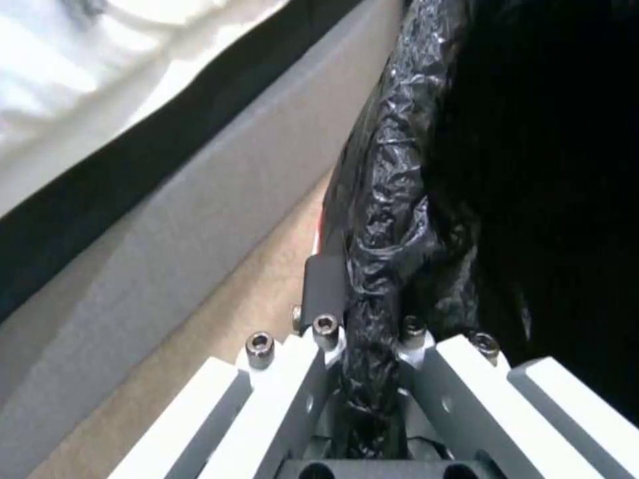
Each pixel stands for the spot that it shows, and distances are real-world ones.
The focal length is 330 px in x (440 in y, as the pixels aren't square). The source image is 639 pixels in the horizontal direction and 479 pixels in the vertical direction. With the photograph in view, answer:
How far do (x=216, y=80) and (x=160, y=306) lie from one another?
9.67 inches

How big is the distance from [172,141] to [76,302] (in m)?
0.175

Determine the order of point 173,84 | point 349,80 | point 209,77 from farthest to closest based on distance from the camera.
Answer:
1. point 349,80
2. point 209,77
3. point 173,84

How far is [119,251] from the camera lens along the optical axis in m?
0.385

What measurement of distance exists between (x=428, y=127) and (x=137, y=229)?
0.383 metres

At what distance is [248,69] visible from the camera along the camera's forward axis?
0.463 m

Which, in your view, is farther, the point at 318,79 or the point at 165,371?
the point at 318,79

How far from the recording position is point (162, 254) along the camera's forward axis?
0.432m

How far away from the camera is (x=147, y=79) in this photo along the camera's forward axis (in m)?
0.299

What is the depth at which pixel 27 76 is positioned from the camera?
21.5cm

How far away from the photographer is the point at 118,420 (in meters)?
0.427

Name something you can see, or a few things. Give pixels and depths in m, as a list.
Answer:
- crinkly black bag (379,220): 0.101 m

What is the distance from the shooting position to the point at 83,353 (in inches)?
15.54

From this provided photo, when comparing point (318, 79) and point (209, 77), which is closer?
point (209, 77)

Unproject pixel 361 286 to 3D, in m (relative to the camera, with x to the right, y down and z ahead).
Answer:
(0.013, 0.011, 0.098)

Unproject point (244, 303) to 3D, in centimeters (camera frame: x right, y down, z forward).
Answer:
(-12.0, 7.7, 52.1)

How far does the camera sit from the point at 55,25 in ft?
0.721

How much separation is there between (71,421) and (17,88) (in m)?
0.342
